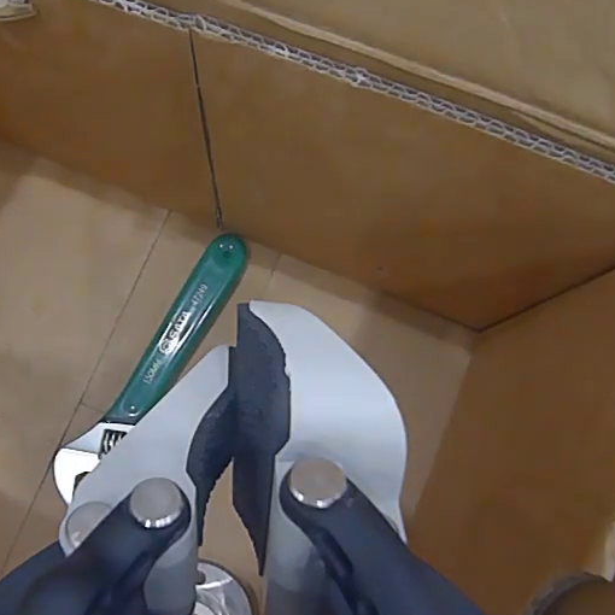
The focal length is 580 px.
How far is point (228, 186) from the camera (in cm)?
24.1
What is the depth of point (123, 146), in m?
0.246
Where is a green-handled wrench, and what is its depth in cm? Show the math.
Pixel: (224, 259)
Endpoints: (60, 492), (244, 241)
Span in the image = √((244 − 60)² + (492 − 241)²) = 311 px
Physical span ≈ 15.1 cm
Distance from the camera = focal length × physical span / span in the image = 580 × 15.1 / 311 = 28.2 cm
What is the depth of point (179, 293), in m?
0.290
